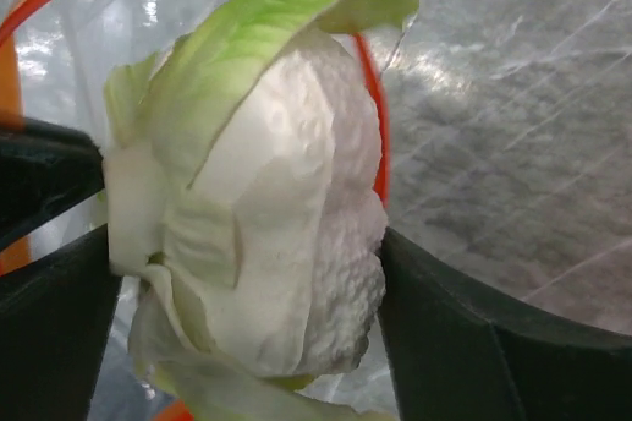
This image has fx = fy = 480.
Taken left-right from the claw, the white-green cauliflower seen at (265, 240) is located 0.6 cm right.
